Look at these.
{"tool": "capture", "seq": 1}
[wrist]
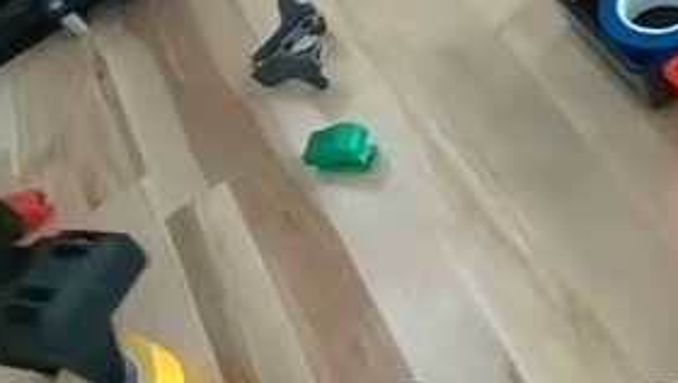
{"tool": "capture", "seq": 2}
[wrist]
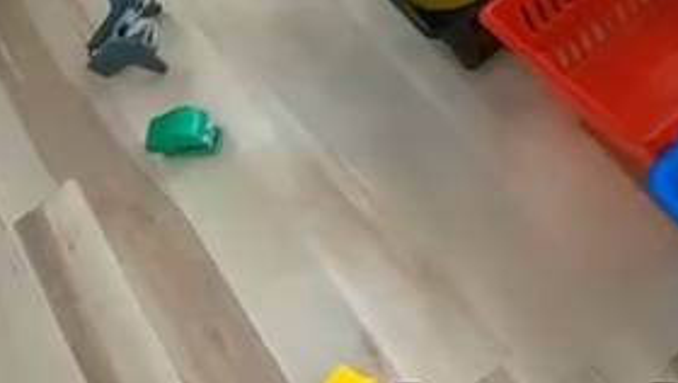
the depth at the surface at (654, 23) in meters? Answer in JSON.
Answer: {"estimate_m": 0.362}
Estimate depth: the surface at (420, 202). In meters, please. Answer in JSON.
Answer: {"estimate_m": 0.380}
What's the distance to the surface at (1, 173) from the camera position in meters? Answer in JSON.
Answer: {"estimate_m": 0.510}
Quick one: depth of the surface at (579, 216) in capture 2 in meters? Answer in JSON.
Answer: {"estimate_m": 0.341}
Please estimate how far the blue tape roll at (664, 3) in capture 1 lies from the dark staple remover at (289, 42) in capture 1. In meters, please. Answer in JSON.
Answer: {"estimate_m": 0.221}
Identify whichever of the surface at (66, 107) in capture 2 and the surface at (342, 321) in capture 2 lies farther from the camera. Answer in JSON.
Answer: {"estimate": "surface at (66, 107) in capture 2"}
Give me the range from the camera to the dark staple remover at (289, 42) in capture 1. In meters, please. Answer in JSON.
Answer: {"estimate_m": 0.499}
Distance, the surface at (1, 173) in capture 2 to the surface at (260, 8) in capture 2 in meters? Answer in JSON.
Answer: {"estimate_m": 0.185}
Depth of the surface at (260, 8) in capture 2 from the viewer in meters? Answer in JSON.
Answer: {"estimate_m": 0.481}
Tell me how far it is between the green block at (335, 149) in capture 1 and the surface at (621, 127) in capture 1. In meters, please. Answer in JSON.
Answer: {"estimate_m": 0.153}
